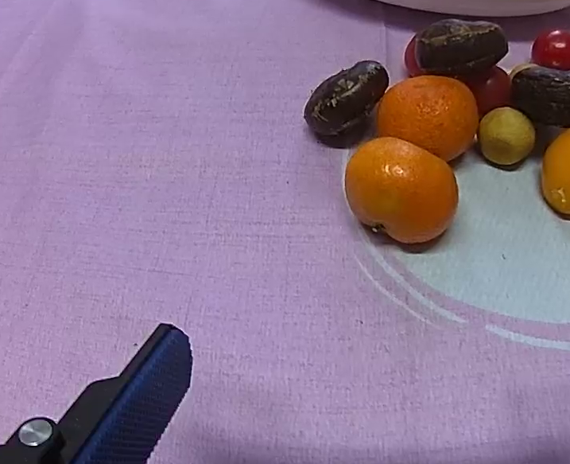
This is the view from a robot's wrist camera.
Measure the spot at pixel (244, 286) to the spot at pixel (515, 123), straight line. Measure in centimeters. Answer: 13.1 cm
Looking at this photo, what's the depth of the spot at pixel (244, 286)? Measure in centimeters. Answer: 18.5 cm
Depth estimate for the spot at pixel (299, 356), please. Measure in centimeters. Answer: 16.6 cm
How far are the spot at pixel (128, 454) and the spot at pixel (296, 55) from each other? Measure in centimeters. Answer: 23.4 cm
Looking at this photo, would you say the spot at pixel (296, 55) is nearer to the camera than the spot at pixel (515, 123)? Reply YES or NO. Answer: NO
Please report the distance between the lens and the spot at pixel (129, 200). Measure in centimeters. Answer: 21.8 cm
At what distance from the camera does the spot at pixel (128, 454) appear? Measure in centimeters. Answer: 8.6 cm
